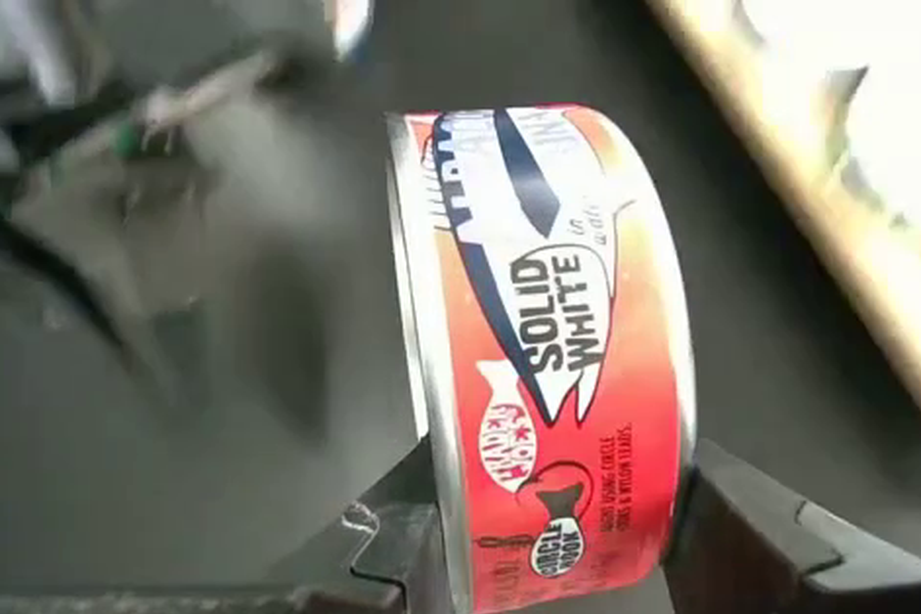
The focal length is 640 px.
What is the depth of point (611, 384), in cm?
7.5
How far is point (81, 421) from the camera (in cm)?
29.9
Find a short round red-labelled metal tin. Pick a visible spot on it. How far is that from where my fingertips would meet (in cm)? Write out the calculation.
Where the fingertips would meet: at (571, 455), depth ≈ 10.9 cm
Short round red-labelled metal tin: at (536, 261), depth ≈ 7.5 cm
Ahead = object depth − fingertip depth = 7.5 − 10.9 = -3.4 cm
Right of the fingertips ≈ -0.7 cm
Down from the fingertips ≈ -2.9 cm
Straight-line distance = √(ahead² + right² + down²) = √((-3.4)² + (-0.7)² + (-2.9)²) = 4.5 cm
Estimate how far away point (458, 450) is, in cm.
7.3
